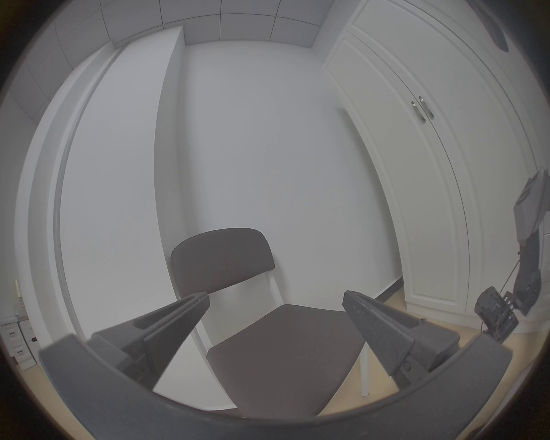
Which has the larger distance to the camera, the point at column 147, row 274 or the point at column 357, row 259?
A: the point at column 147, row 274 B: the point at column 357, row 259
B
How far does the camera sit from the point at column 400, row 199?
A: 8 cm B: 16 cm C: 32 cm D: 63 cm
D
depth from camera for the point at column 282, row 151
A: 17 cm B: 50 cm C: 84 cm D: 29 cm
C
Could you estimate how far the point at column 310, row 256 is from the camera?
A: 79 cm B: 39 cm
A
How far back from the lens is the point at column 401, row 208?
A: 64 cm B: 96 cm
A
